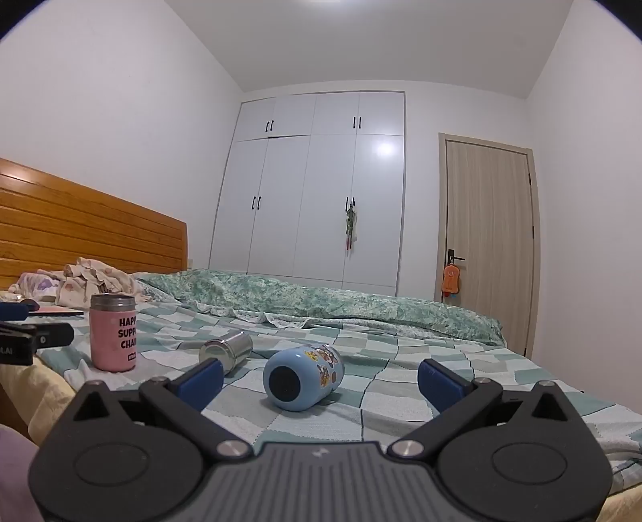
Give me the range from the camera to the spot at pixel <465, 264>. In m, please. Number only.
2.18

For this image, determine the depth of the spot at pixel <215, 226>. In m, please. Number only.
2.73

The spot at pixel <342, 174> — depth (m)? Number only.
2.45

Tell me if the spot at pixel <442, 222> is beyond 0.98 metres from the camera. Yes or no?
yes

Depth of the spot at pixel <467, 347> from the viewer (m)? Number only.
0.91

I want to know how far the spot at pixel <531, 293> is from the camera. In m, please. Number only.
2.04

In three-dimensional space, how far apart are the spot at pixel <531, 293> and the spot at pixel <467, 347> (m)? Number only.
1.67

